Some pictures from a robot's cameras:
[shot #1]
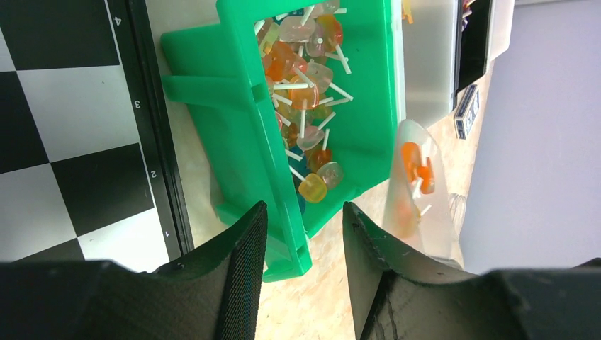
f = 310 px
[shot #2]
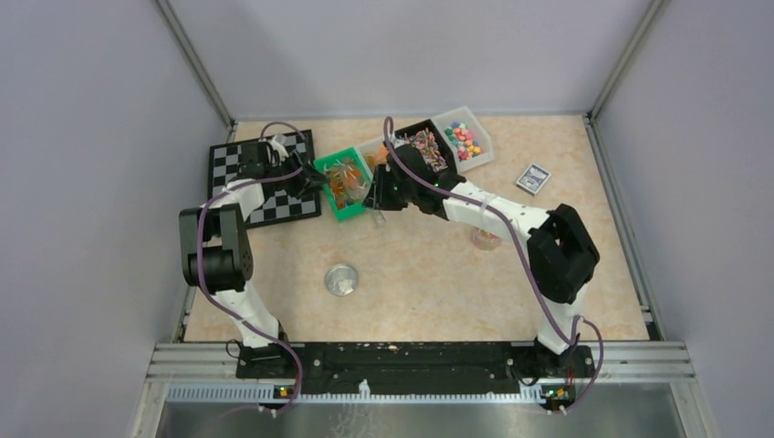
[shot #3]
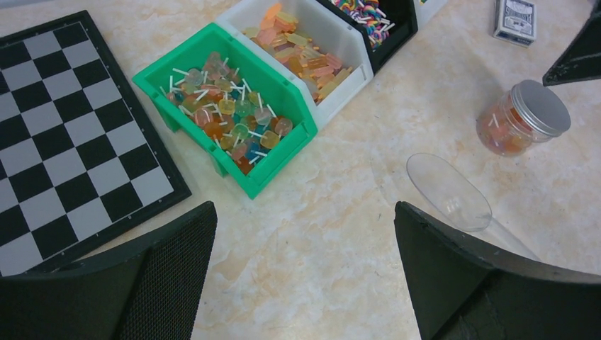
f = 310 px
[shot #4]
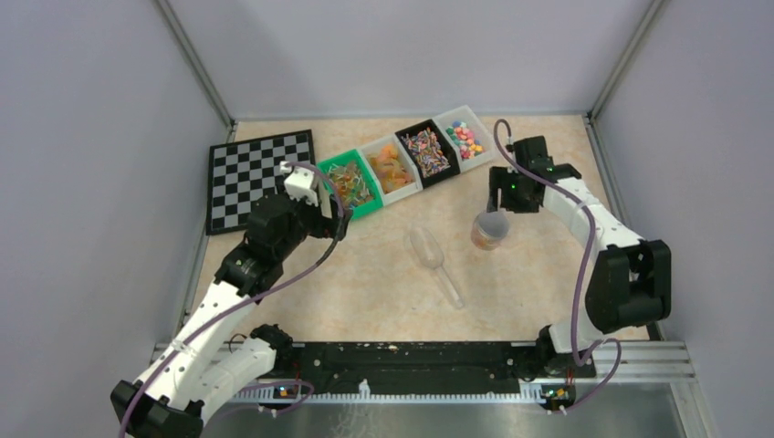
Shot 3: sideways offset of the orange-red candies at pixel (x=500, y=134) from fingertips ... 0.265m right
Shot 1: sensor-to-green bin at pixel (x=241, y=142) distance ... 0.158m
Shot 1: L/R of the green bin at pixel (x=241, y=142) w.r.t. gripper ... left
